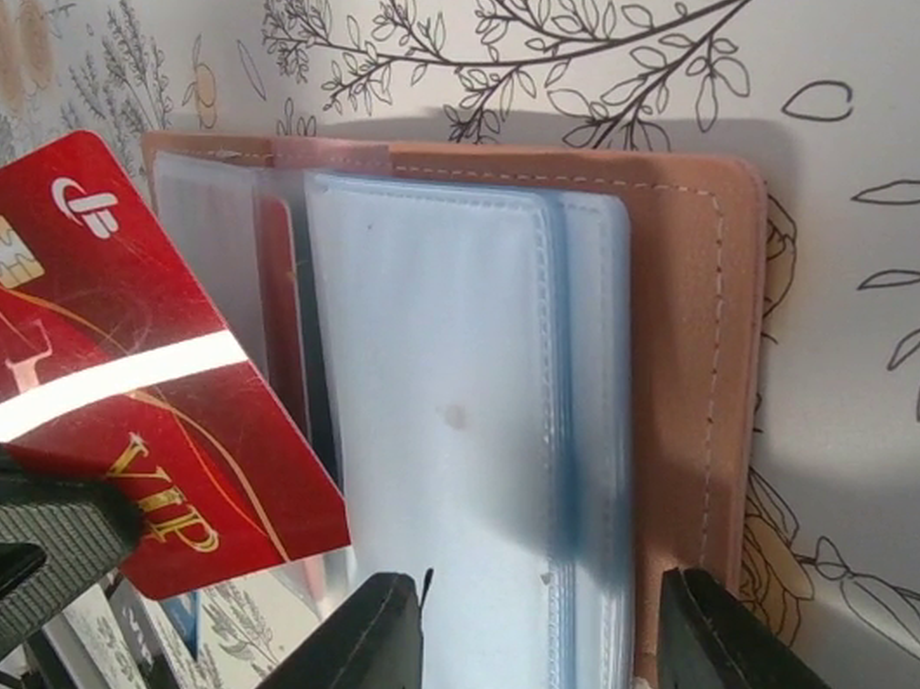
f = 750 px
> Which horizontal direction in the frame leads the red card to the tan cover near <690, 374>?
right
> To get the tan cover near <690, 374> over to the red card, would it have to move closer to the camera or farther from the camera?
farther
